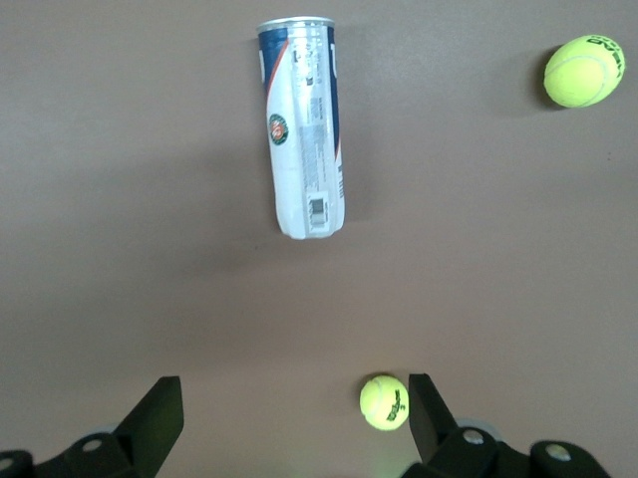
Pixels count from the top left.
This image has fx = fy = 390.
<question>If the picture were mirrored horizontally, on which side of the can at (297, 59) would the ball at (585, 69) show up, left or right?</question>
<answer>Left</answer>
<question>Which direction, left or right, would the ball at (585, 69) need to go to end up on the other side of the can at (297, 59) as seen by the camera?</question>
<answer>Left</answer>
